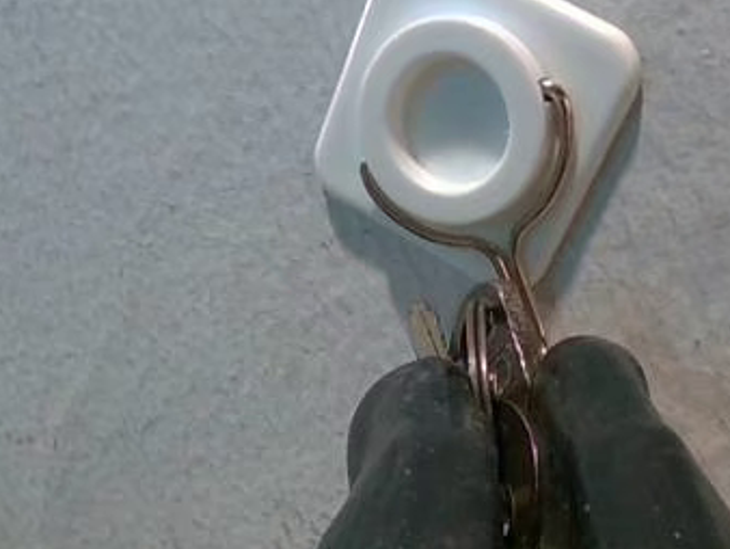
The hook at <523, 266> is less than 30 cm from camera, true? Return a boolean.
true
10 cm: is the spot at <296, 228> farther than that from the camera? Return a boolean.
true
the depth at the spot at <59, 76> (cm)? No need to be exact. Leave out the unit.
17
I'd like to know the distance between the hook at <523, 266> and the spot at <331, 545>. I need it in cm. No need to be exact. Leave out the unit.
7
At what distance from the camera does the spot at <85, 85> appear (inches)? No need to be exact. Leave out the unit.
6
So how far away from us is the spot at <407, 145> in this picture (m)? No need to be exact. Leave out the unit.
0.13
